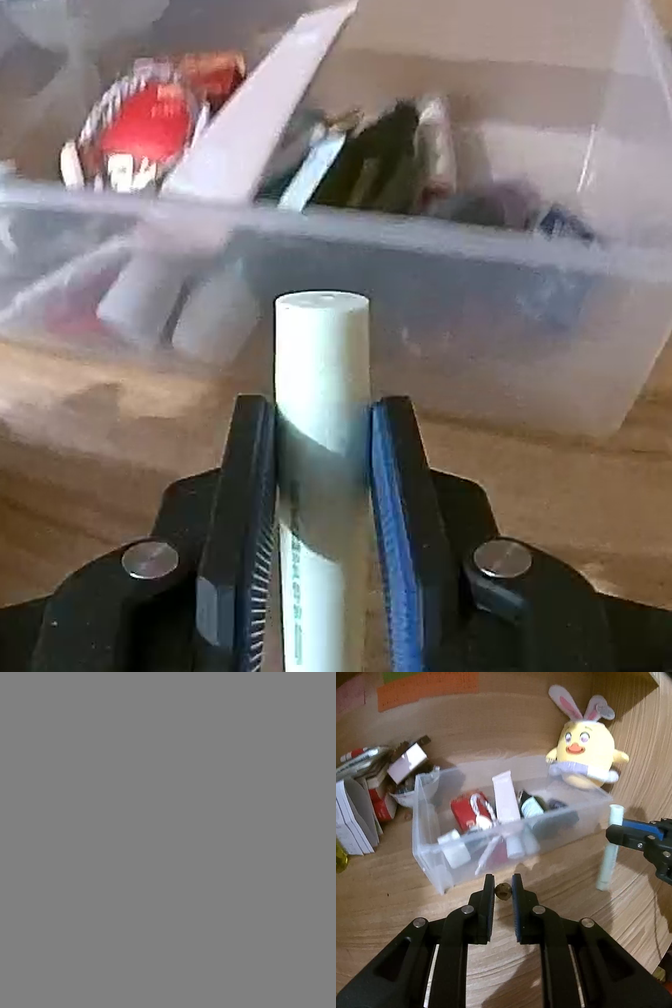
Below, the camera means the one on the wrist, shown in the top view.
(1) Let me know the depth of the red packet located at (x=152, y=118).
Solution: around 26.8 cm
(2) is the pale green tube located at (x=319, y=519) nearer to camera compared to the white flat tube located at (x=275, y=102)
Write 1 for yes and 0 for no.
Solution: 1
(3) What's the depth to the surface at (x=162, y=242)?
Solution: around 17.0 cm
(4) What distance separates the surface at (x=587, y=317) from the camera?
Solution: around 16.0 cm
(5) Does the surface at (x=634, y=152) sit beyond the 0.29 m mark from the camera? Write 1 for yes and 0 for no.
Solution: 0
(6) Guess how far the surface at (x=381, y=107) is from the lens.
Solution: around 30.4 cm
